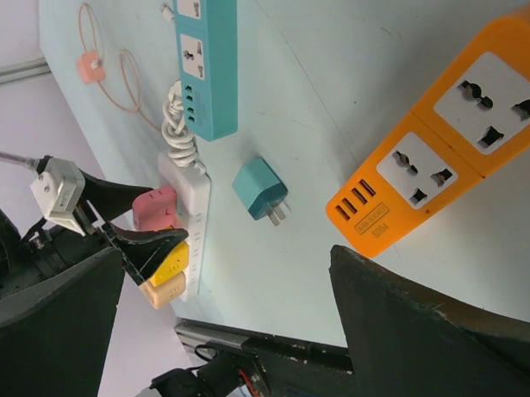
Scanning the gripper right-to-left across the camera view, does it line up with the orange power strip before or after crossing where it is now? Answer: before
To remove the orange power strip from the shot by discarding one half, right or left, which half goes? Answer: right
